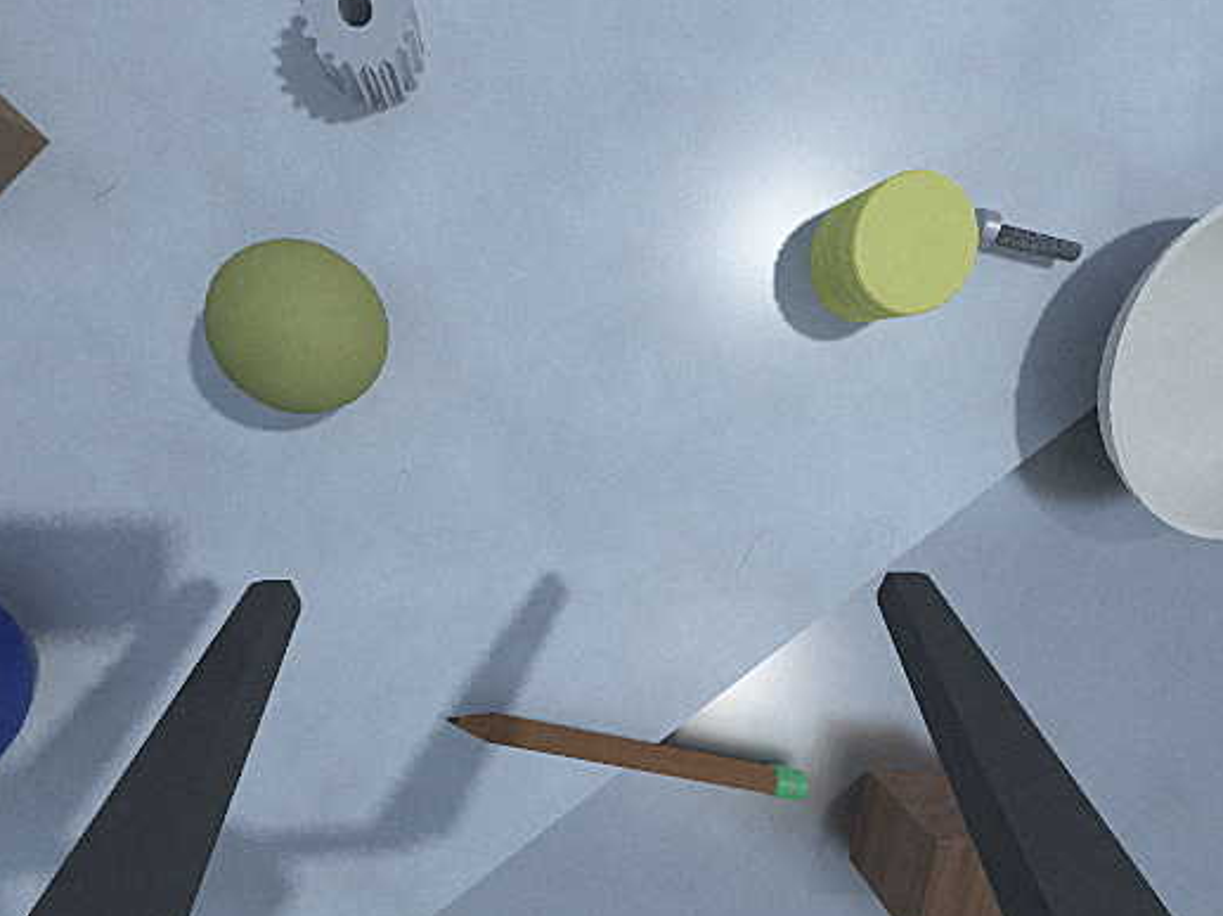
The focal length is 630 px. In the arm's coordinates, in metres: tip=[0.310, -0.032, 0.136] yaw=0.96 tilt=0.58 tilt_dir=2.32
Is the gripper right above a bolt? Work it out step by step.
Bolt: at (1023, 237)
Going straight down, the gripper lands at: (547, 492)
Error right in the picture ≈ 0.149 m
Error up in the picture ≈ 0.076 m
Picture right, in the arm's axes = (cos(yaw), sin(yaw)) = (cos(0.96), sin(0.96)) = (0.574, 0.819)
Picture up, in the arm's axes = (-sin(yaw), cos(yaw)) = (-0.819, 0.574)
Move = error right · picture right + error up · picture up = 0.149 · (0.574, 0.819) + 0.076 · (-0.819, 0.574) = (0.023, 0.166) m
New position = tip + move = (0.310, -0.032) + (0.023, 0.166) = (0.333, 0.134) m
Distance to move = √(0.023² + 0.166²) = 0.168 m
Lined up (within 0.02 m)? 0.168 ≥ 0.02, so no
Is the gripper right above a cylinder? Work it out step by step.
Cylinder: at (895, 247)
Going straight down, the gripper lands at: (547, 492)
Error right in the picture ≈ 0.095 m
Error up in the picture ≈ 0.070 m
Picture right, in the arm's axes = (cos(yaw), sin(yaw)) = (cos(0.96), sin(0.96)) = (0.574, 0.819)
Picture up, in the arm's axes = (-sin(yaw), cos(yaw)) = (-0.819, 0.574)
Move = error right · picture right + error up · picture up = 0.095 · (0.574, 0.819) + 0.070 · (-0.819, 0.574) = (-0.003, 0.118) m
New position = tip + move = (0.310, -0.032) + (-0.003, 0.118) = (0.307, 0.086) m
Distance to move = √((-0.003)² + 0.118²) = 0.118 m
Lined up (within 0.02 m)? 0.118 ≥ 0.02, so no
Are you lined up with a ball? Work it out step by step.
Ball: at (296, 325)
Going straight down, the gripper lands at: (547, 492)
Error right in the picture ≈ -0.058 m
Error up in the picture ≈ 0.048 m
Picture right, in the arm's axes = (cos(yaw), sin(yaw)) = (cos(0.96), sin(0.96)) = (0.574, 0.819)
Picture up, in the arm's axes = (-sin(yaw), cos(yaw)) = (-0.819, 0.574)
Move = error right · picture right + error up · picture up = -0.058 · (0.574, 0.819) + 0.048 · (-0.819, 0.574) = (-0.073, -0.020) m
New position = tip + move = (0.310, -0.032) + (-0.073, -0.020) = (0.237, -0.052) m
Distance to move = √((-0.073)² + (-0.020)²) = 0.076 m
Lined up (within 0.02 m)? 0.076 ≥ 0.02, so no
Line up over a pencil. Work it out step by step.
Pencil: at (635, 753)
Going straight down, the gripper lands at: (547, 492)
Error right in the picture ≈ 0.026 m
Error up in the picture ≈ -0.088 m
Picture right, in the arm's axes = (cos(yaw), sin(yaw)) = (cos(0.96), sin(0.96)) = (0.574, 0.819)
Picture up, in the arm's axes = (-sin(yaw), cos(yaw)) = (-0.819, 0.574)
Move = error right · picture right + error up · picture up = 0.026 · (0.574, 0.819) + (-0.088) · (-0.819, 0.574) = (0.087, -0.029) m
New position = tip + move = (0.310, -0.032) + (0.087, -0.029) = (0.397, -0.061) m
Distance to move = √(0.087² + (-0.029)²) = 0.092 m
Lined up before moving (within 0.02 m)? 0.092 ≥ 0.02, so no
